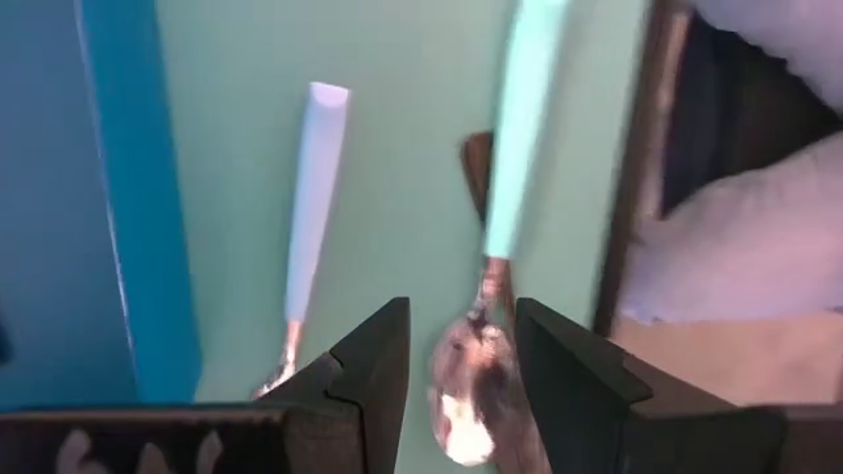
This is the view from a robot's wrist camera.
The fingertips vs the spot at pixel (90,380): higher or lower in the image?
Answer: The fingertips are higher in the image.
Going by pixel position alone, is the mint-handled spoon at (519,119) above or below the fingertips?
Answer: The mint-handled spoon at (519,119) appears above the fingertips in the image.
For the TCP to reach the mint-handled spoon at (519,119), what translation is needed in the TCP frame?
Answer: To get to the mint-handled spoon at (519,119): 28 mm to the right, 43 mm up and 82 mm forward.
